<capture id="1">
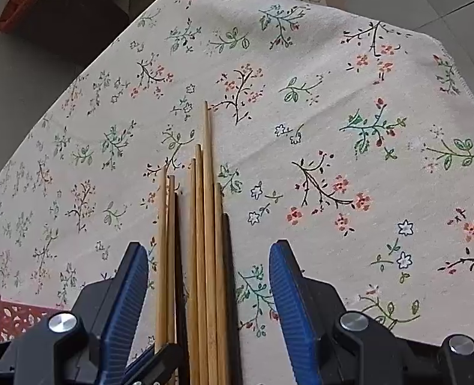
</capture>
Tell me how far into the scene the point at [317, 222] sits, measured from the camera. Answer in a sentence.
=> Looking through the camera, the point at [317, 222] is about 227 mm away.
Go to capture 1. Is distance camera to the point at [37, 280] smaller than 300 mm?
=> No.
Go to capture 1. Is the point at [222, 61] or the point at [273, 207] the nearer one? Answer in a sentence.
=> Weighing the point at [222, 61] against the point at [273, 207] for camera distance, the nearer is the point at [273, 207].
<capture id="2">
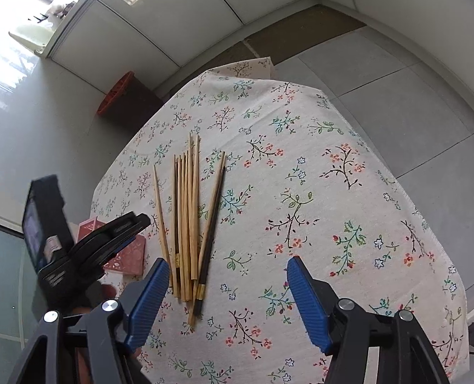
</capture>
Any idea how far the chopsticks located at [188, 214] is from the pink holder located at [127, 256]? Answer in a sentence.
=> The direct distance between the chopsticks located at [188, 214] and the pink holder located at [127, 256] works out to 124 mm.
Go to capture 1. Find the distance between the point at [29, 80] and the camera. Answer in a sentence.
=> The camera is separated from the point at [29, 80] by 850 mm.
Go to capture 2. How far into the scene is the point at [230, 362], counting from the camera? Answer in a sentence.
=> The z-distance from the camera to the point at [230, 362] is 191 mm.
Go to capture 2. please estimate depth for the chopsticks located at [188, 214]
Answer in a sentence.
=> The z-distance from the camera to the chopsticks located at [188, 214] is 303 mm.
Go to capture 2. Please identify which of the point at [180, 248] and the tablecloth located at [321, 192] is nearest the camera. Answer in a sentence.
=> Looking at the point at [180, 248] and the tablecloth located at [321, 192], the camera sits closer to the tablecloth located at [321, 192].
